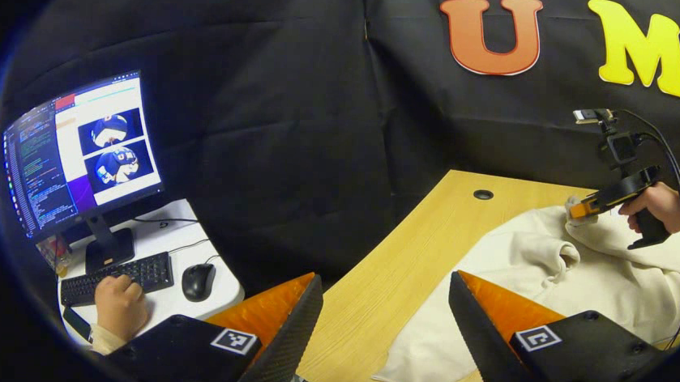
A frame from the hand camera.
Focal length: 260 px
Prompt: Say the depth of the surface at x=326, y=218.
(A) 35in (B) 23in (C) 10in (D) 15in
Response: (A)

Prompt: Depth ordering question: the surface at x=314, y=344 in front of the surface at x=364, y=117 relative to the camera?
(A) No (B) Yes
Response: (B)

Prompt: Between the surface at x=224, y=194 and the surface at x=249, y=66, which is further from where the shot was taken?
(A) the surface at x=224, y=194 (B) the surface at x=249, y=66
Response: (A)

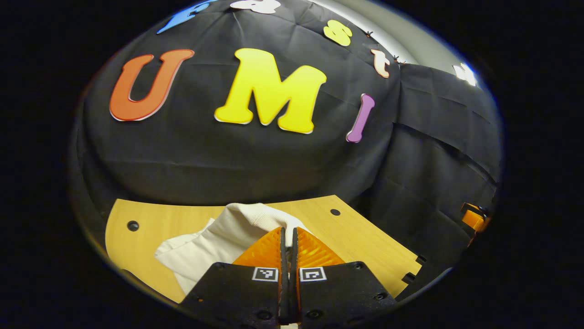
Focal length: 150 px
Prompt: Say the depth of the surface at x=281, y=79.
(A) 16in (B) 9in
Response: (A)

Prompt: Depth ordering question: the surface at x=314, y=102 in front of the surface at x=293, y=74 relative to the camera?
(A) No (B) Yes
Response: (A)

Prompt: Between the surface at x=398, y=175 and the surface at x=335, y=124, which is further from where the shot was taken?
(A) the surface at x=398, y=175 (B) the surface at x=335, y=124
Response: (A)

